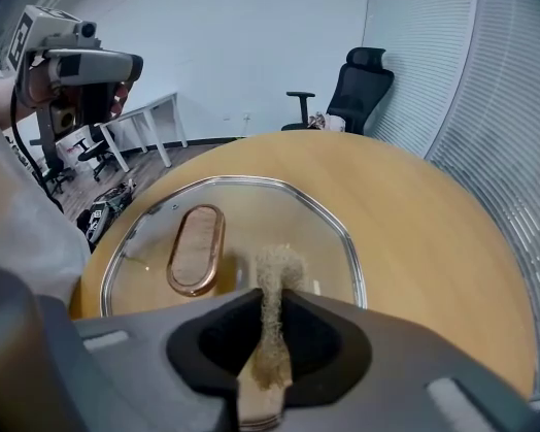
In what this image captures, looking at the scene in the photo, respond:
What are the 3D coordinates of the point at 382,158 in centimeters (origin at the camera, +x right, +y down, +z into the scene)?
(30.4, -15.5, 34.8)

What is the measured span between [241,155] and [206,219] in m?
0.243

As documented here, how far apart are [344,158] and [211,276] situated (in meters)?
0.361

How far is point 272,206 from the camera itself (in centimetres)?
22.6

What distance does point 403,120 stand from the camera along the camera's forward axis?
2.244 feet

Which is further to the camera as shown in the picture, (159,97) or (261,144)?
(159,97)

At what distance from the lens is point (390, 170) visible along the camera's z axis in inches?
12.19

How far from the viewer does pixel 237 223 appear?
20.7 centimetres

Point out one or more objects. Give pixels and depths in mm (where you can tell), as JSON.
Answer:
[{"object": "glass", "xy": [251, 207]}, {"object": "oval copper-coloured knob", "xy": [197, 250], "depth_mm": 105}]

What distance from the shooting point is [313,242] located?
0.620 feet

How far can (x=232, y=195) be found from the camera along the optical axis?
0.240 meters

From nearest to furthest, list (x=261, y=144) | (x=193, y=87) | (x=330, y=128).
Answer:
1. (x=261, y=144)
2. (x=330, y=128)
3. (x=193, y=87)

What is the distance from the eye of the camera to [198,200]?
0.232 meters

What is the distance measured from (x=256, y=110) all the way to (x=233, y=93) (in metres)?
0.337

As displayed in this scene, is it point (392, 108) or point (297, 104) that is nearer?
point (392, 108)

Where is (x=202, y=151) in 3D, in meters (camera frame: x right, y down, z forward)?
(-0.874, -0.833, 1.834)

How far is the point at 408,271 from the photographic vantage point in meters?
0.159

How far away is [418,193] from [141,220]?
53.2cm
